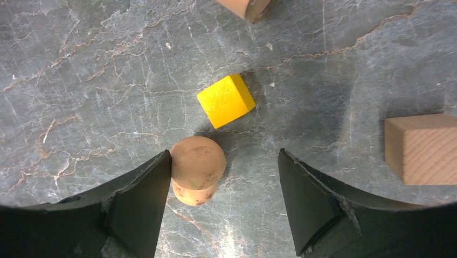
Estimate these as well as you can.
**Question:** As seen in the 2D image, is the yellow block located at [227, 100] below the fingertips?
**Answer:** No.

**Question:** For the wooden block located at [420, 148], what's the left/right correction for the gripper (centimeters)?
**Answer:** Estimate: 9.8 cm to the right.

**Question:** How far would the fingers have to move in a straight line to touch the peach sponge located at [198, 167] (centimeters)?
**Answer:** 1.9 cm from the fingertips.

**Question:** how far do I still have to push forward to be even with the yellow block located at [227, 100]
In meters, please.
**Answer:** Looks like 0.020 m.

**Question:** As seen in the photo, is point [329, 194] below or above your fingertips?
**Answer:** Point [329, 194] appears below the fingertips in the photo.

